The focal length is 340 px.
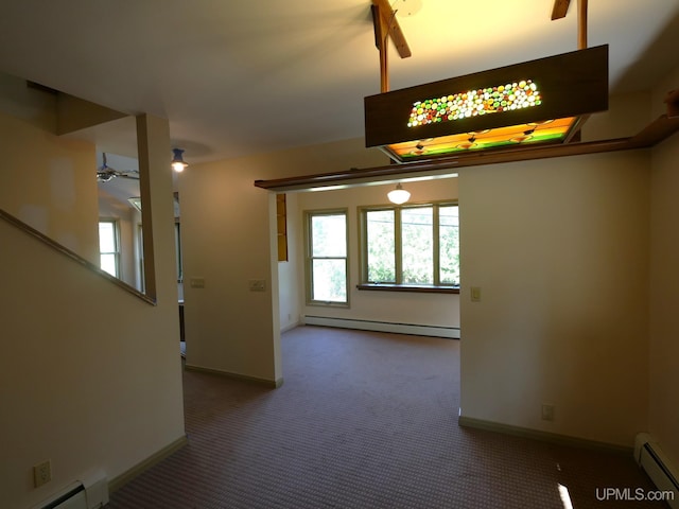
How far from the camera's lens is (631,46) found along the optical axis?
65.8 inches

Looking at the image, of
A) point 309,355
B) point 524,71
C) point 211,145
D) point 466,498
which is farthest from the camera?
point 309,355

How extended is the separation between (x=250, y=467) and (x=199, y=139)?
269 cm

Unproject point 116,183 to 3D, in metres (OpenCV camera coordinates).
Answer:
(-4.03, -1.27, 6.07)

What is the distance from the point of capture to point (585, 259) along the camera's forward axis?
237 centimetres

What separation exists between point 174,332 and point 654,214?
3.46 metres

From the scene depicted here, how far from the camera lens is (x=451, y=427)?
9.12ft

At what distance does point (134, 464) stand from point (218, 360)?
1601 millimetres

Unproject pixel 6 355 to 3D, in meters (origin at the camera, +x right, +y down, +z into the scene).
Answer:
(-1.69, 0.52, 1.71)

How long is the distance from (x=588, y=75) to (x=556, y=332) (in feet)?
6.76

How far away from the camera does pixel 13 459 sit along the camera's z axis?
1726 mm

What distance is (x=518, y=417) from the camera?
8.59 feet

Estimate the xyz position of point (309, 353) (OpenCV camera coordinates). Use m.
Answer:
(-0.42, 1.38, 4.70)

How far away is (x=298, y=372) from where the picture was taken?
404cm

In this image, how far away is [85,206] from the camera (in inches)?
118

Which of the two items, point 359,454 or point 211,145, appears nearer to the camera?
point 359,454

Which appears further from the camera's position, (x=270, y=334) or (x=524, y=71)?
(x=270, y=334)

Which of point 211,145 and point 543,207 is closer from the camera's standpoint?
point 543,207

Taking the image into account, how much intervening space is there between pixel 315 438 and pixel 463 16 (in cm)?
287

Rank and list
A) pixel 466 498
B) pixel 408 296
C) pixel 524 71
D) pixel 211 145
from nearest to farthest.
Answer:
pixel 524 71 → pixel 466 498 → pixel 211 145 → pixel 408 296

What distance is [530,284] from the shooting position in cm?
251

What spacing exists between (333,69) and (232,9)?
64cm

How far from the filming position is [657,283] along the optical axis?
2.13 meters
